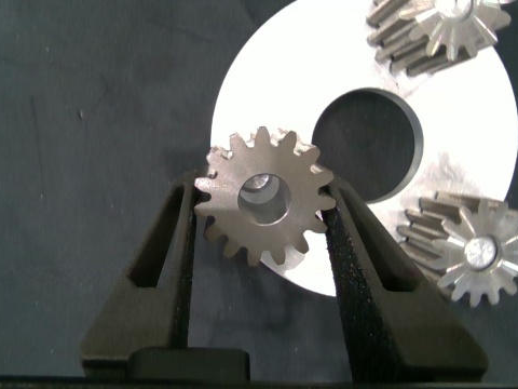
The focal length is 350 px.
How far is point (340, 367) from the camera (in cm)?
17.6
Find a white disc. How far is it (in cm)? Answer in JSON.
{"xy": [304, 63], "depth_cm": 15.1}
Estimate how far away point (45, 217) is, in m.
0.16
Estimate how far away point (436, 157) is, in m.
0.16
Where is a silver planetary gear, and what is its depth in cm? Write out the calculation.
Position in the image: (248, 179)
Endpoints: (265, 129), (265, 255)
Span in pixels = 255 - 129 = 126 px
Physical span ≈ 3.7 cm
Depth = focal length * physical span / span in pixels = 350 * 3.7 / 126 = 10.3 cm
